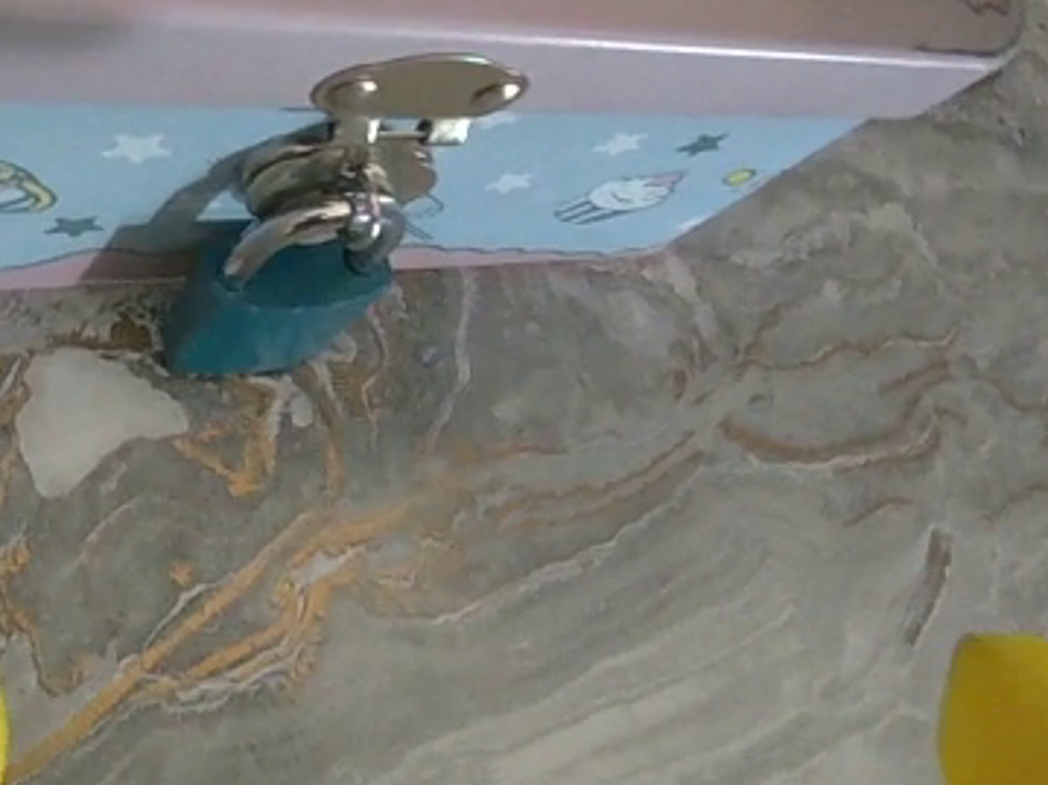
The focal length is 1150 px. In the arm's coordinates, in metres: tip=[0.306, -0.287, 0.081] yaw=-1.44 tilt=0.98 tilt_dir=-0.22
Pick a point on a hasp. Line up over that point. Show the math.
Hasp: at (415, 94)
Spot straight below the gripper: (247, 742)
Offset right in the picture ≈ -0.007 m, ignoring height (the point only appears right of the landing spot because of the viewpoint)
Offset up in the picture ≈ 0.055 m
Picture right, in the arm's axes = (cos(yaw), sin(yaw)) = (cos(-1.44), sin(-1.44)) = (0.130, -0.991)
Picture up, in the arm's axes = (-sin(yaw), cos(yaw)) = (0.991, 0.130)
Move = offset right × picture right + offset up × picture up = -0.007 × (0.130, -0.991) + 0.055 × (0.991, 0.130) = (0.054, 0.014) m
New position = tip + move = (0.306, -0.287) + (0.054, 0.014) = (0.360, -0.273) m
Distance to move = √(0.054² + 0.014²) = 0.056 m
Lined up to begin with (within 0.02 m)? 0.056 ≥ 0.02, so no
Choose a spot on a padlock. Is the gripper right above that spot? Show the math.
Padlock: at (270, 302)
Spot straight below the gripper: (247, 742)
Offset right in the picture ≈ -0.010 m, ignoring height (the point only appears right of the landing spot because of the viewpoint)
Offset up in the picture ≈ 0.049 m
Picture right, in the arm's axes = (cos(yaw), sin(yaw)) = (cos(-1.44), sin(-1.44)) = (0.130, -0.991)
Picture up, in the arm's axes = (-sin(yaw), cos(yaw)) = (0.991, 0.130)
Move = offset right × picture right + offset up × picture up = -0.010 × (0.130, -0.991) + 0.049 × (0.991, 0.130) = (0.047, 0.016) m
New position = tip + move = (0.306, -0.287) + (0.047, 0.016) = (0.353, -0.271) m
Distance to move = √(0.047² + 0.016²) = 0.050 m
Lined up (within 0.02 m)? 0.050 ≥ 0.02, so no
